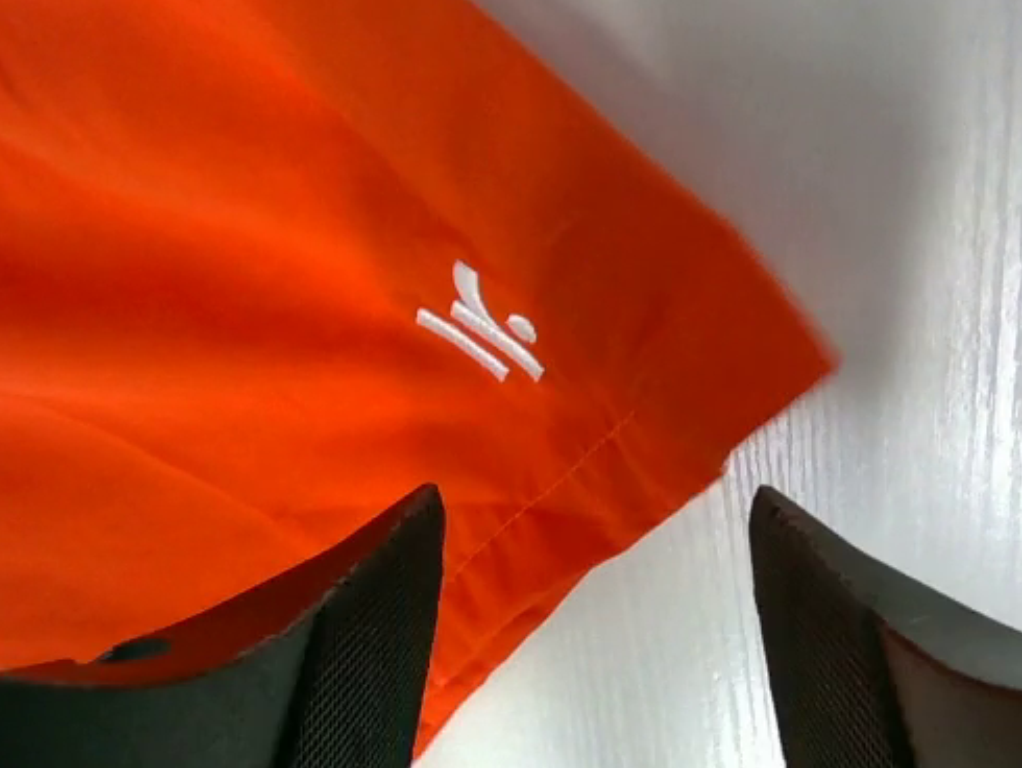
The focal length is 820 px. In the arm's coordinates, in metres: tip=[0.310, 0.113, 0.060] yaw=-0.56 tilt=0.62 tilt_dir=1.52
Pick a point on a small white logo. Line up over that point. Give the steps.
Small white logo: pixel (470, 312)
Going straight down, the gripper lands at: (658, 437)
Gap right in the picture ≈ -0.044 m
Gap up in the picture ≈ 0.028 m
Picture right, in the arm's axes = (cos(yaw), sin(yaw)) = (cos(-0.56), sin(-0.56)) = (0.847, -0.531)
Picture up, in the arm's axes = (-sin(yaw), cos(yaw)) = (0.531, 0.847)
Move = gap right * picture right + gap up * picture up = -0.044 * (0.847, -0.531) + 0.028 * (0.531, 0.847) = (-0.022, 0.047) m
New position = tip + move = (0.310, 0.113) + (-0.022, 0.047) = (0.288, 0.160) m
Length of the move = sqrt((-0.022)^2 + 0.047^2) = 0.052 m
Lined up to begin with (within 0.02 m)? 0.052 >= 0.02, so no
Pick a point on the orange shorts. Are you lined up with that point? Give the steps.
Orange shorts: pixel (284, 253)
Going straight down, the gripper lands at: (658, 437)
Gap right in the picture ≈ -0.091 m
Gap up in the picture ≈ 0.040 m
Picture right, in the arm's axes = (cos(yaw), sin(yaw)) = (cos(-0.56), sin(-0.56)) = (0.847, -0.531)
Picture up, in the arm's axes = (-sin(yaw), cos(yaw)) = (0.531, 0.847)
Move = gap right * picture right + gap up * picture up = -0.091 * (0.847, -0.531) + 0.040 * (0.531, 0.847) = (-0.056, 0.082) m
New position = tip + move = (0.310, 0.113) + (-0.056, 0.082) = (0.254, 0.195) m
Length of the move = sqrt((-0.056)^2 + 0.082^2) = 0.099 m
Lined up (within 0.02 m)? 0.099 >= 0.02, so no
